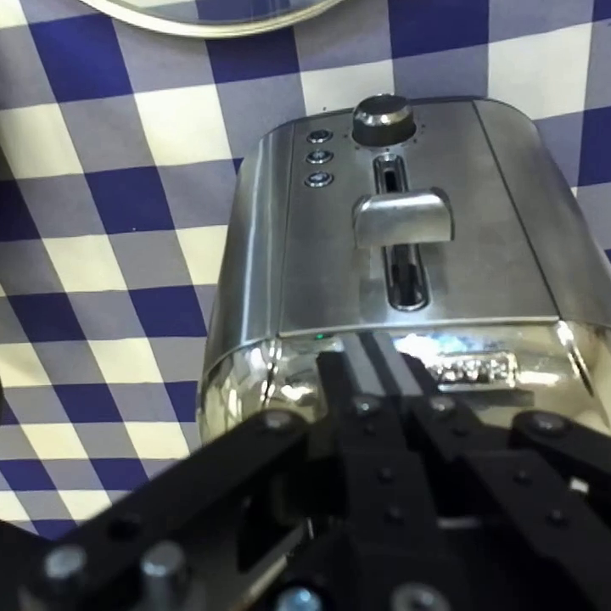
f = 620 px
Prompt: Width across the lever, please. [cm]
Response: 1.7

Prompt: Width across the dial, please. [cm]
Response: 2.4

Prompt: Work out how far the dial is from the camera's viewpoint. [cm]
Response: 25.3

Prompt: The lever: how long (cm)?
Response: 3.0

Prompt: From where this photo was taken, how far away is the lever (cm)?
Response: 19.8

